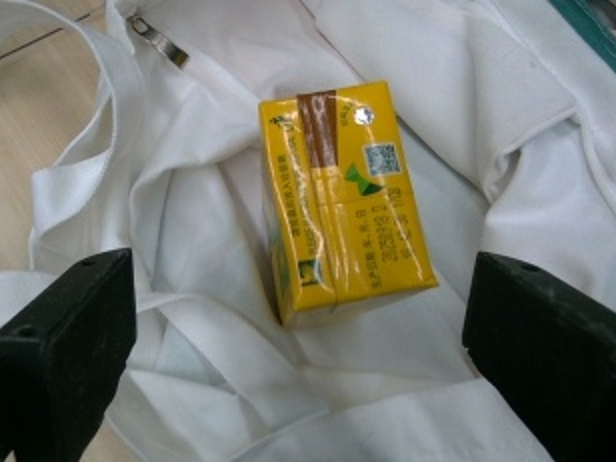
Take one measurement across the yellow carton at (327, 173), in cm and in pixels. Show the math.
True size ≈ 6.1 cm
Endpoints: (307, 95), (359, 299)
Apparent size = √((359 - 307)² + (299 - 95)²) = 211 px
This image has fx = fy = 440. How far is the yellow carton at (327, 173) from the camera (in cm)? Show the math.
Depth = focal length × true size / apparent size = 440 × 6.1 / 211 = 12.7 cm
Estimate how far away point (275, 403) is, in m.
0.161
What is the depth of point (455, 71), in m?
0.221
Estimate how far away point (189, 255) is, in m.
0.212
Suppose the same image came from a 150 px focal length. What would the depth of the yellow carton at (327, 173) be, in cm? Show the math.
Depth = focal length × true size / apparent size = 150 × 6.1 / 211 = 4.3 cm
